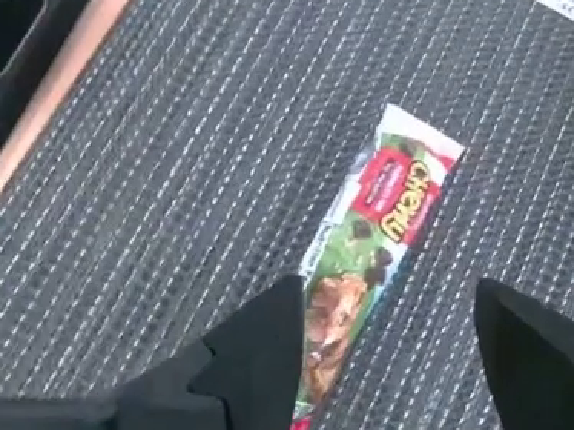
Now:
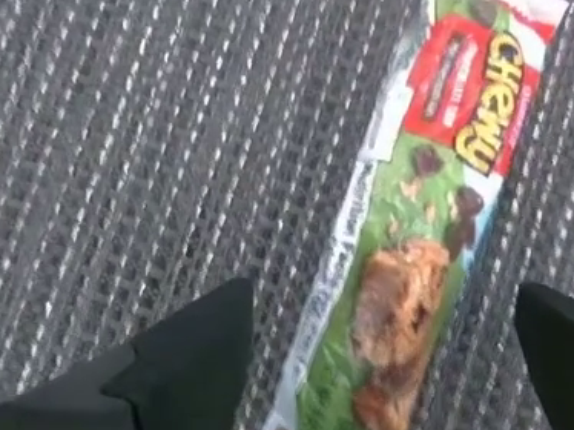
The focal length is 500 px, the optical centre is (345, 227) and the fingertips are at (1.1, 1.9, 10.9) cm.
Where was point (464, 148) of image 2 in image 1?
[385, 225]
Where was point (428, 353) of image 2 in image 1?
[345, 342]
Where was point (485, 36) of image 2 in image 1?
[408, 161]
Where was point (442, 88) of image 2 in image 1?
[378, 188]
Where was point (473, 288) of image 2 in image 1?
[383, 313]
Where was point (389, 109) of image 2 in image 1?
[345, 195]
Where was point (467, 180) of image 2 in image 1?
[384, 244]
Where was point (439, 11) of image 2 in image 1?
[383, 143]
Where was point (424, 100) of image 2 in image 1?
[366, 193]
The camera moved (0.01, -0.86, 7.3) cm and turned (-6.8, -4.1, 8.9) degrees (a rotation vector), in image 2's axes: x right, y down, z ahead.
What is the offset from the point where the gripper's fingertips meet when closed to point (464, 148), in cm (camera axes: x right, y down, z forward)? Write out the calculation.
Match in image 1: (385, 225)
Lens distortion: small
Corrected for the turn = (385, 225) rotated by (6.8, 4.1, -8.9) degrees = (416, 156)
Parallax in x = 416 - 464 = -48 px
Pixels from centre = 416 - 345 = 71 px
Depth = (focal length * move right - pixels from centre * move ahead) / parallax = (500 * 0.01 - 71 * 7.3) / (-48) = (5 - 518.3) / (-48) = -513.3 / (-48) = 10.7 cm
Right of the camera = (x - centre x) * depth / focal length = (464 - 345) * 10.7 / 500 = 2.5 cm
Down from the camera = (y - centre y) * depth / focal length = (148 - 227) * 10.7 / 500 = -1.7 cm
From the fingertips = (right, down, depth) - fingertips = (2.5, -1.7, 10.7) - (1.1, 1.9, 10.9) = (1.4, -3.6, -0.2) cm
Between the fingers? no
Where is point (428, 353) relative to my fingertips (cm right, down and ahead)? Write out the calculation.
Match in image 1: (345, 342)
Lens distortion: small
Corrected for the turn = (345, 342) rotated by (6.8, 4.1, -8.9) degrees = (393, 277)
Parallax in y = 277 - 353 = -76 px
Pixels from centre = 277 - 227 = 50 px
Depth = (focal length * move down - pixels from centre * move ahead) / parallax = (500 * (-0.86) - 50 * 7.3) / (-76) = (-430 - 365) / (-76) = -795 / (-76) = 10.5 cm
Right of the camera = (x - centre x) * depth / focal length = (428 - 345) * 10.5 / 500 = 1.7 cm
Down from the camera = (y - centre y) * depth / focal length = (353 - 227) * 10.5 / 500 = 2.6 cm
From the fingertips = (right, down, depth) - fingertips = (1.7, 2.6, 10.5) - (1.1, 1.9, 10.9) = (0.6, 0.7, -0.4) cm
Between the fingers? yes
